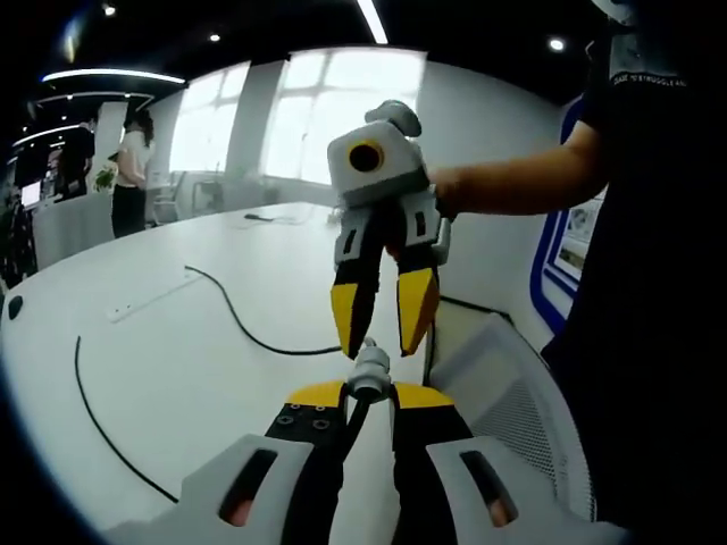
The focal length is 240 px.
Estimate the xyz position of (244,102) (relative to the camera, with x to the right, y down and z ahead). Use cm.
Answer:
(-170.8, -240.0, 237.1)

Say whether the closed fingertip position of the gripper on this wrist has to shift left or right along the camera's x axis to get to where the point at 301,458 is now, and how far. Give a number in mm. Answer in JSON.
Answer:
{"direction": "left", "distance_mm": 22}

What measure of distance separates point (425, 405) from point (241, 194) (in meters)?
1.922

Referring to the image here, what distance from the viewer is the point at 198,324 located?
0.371m

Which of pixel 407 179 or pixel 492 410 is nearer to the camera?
pixel 407 179

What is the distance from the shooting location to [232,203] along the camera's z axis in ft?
4.970

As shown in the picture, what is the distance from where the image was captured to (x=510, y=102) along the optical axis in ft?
5.284

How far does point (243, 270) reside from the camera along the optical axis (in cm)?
62.1

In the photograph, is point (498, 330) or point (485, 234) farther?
point (485, 234)

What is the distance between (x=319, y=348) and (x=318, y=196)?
2427 millimetres

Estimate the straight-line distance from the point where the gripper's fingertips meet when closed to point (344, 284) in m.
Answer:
0.074

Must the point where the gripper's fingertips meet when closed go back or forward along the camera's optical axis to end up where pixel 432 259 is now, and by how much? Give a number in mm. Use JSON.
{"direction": "forward", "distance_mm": 37}

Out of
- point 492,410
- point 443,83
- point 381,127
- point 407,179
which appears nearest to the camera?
point 381,127

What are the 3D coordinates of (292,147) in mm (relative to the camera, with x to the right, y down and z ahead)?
(-898, -1532, 2476)

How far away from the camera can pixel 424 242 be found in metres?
0.157

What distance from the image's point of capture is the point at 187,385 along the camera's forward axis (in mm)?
247

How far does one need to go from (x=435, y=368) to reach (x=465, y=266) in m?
2.130

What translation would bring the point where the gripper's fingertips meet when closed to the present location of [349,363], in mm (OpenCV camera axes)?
(-35, 92, 276)

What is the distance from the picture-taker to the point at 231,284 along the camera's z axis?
537 millimetres

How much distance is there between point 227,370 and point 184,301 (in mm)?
239

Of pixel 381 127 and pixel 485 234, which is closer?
pixel 381 127

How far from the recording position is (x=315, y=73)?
2076mm

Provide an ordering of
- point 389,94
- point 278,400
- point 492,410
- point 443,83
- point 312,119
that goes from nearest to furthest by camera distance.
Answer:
point 492,410
point 278,400
point 443,83
point 389,94
point 312,119

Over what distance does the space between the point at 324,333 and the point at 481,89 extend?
260.6 cm

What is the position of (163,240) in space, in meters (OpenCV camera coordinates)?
(-0.802, -0.139, 0.682)

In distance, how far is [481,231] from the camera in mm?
2145

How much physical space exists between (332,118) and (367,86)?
539mm
